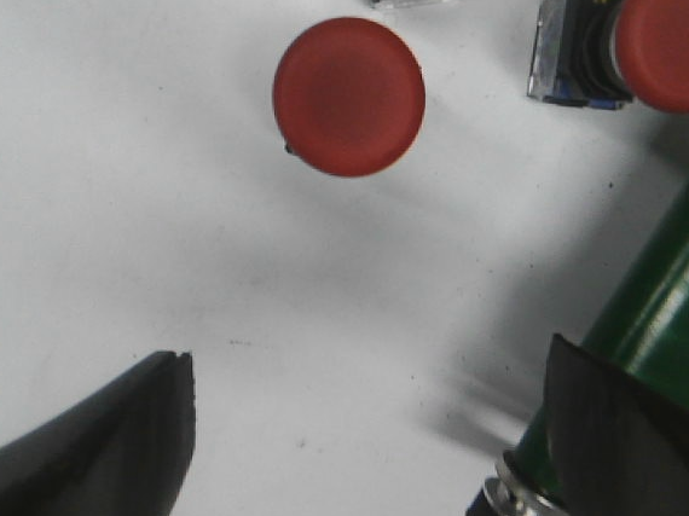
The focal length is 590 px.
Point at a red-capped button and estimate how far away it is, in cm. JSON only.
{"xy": [685, 44], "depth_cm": 15.3}
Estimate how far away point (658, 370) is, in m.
0.181
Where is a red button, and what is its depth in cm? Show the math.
Position in the image: (349, 100)
Endpoints: (349, 18), (349, 175)
Size in the image = 175 - 18 = 157 px
Actual size ≈ 3.8 cm
Distance = focal length * actual size / size in the image = 590 * 3.8 / 157 = 14.3 cm
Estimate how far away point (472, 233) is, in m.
0.238
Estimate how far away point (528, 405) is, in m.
0.257
